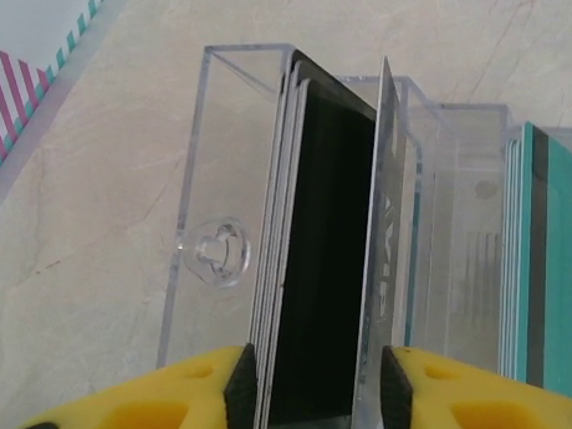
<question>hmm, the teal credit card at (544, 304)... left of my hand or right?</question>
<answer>Right</answer>
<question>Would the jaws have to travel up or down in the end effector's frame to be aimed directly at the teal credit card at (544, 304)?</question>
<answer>Down</answer>
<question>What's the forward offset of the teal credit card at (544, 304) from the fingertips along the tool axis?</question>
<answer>0.044 m</answer>
